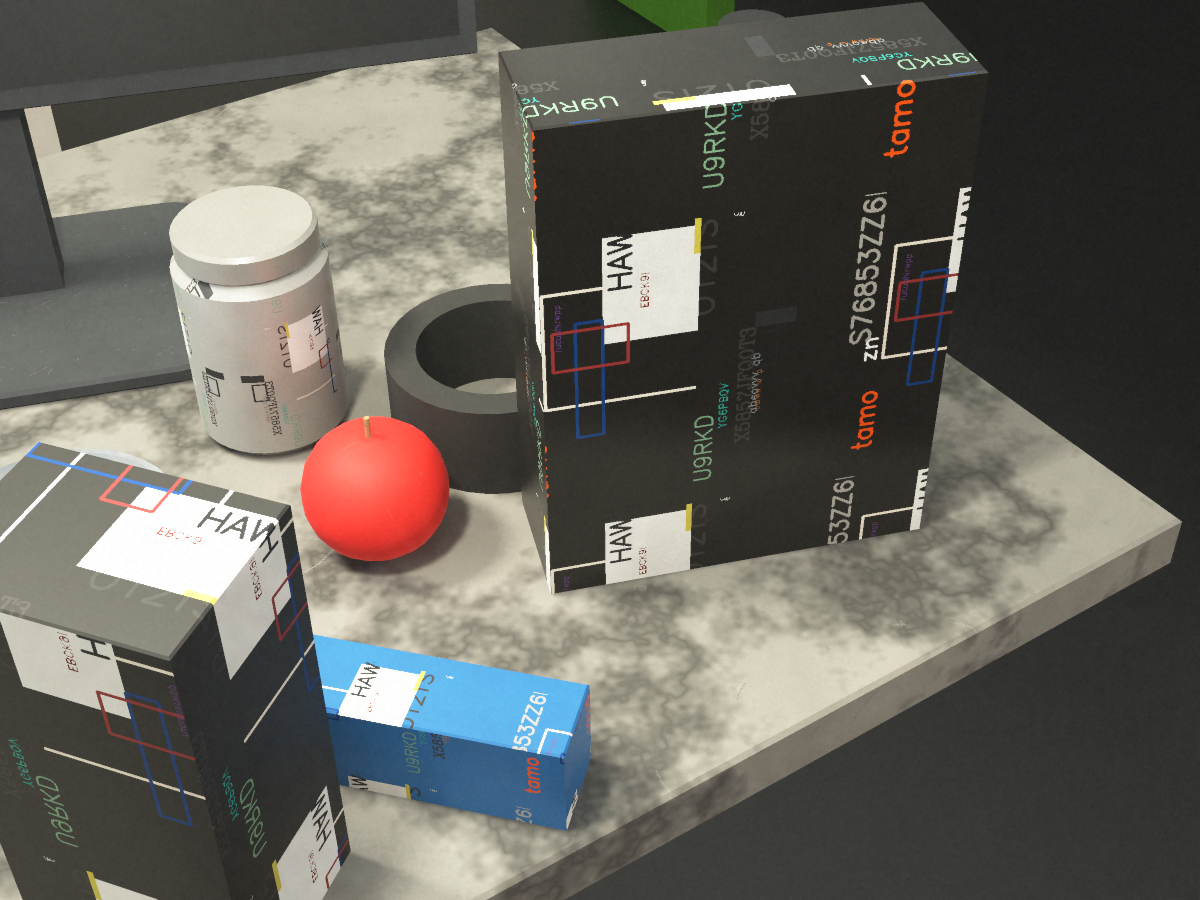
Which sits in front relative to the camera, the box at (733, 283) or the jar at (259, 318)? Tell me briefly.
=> The box.
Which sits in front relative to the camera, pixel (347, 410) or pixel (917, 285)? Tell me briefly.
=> Pixel (917, 285).
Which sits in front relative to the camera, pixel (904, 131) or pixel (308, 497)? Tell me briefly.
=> Pixel (904, 131).
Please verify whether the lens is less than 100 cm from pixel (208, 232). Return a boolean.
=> true
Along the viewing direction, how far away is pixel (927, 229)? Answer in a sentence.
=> It's 64.7 cm away.
